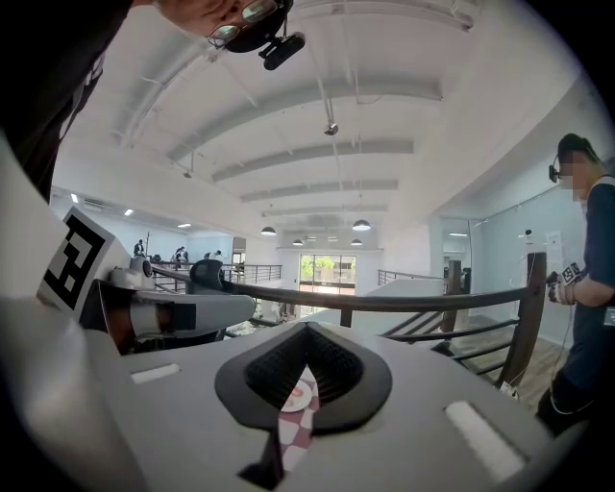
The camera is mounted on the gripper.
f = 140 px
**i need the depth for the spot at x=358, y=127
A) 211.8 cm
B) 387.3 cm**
A) 211.8 cm

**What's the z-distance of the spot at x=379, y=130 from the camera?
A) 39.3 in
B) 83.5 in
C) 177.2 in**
B) 83.5 in

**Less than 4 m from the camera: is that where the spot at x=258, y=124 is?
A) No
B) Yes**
B) Yes

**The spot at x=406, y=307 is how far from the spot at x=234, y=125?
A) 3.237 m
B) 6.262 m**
A) 3.237 m

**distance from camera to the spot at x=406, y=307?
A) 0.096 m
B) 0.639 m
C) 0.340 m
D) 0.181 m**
B) 0.639 m

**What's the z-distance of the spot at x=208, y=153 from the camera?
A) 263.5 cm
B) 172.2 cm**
A) 263.5 cm

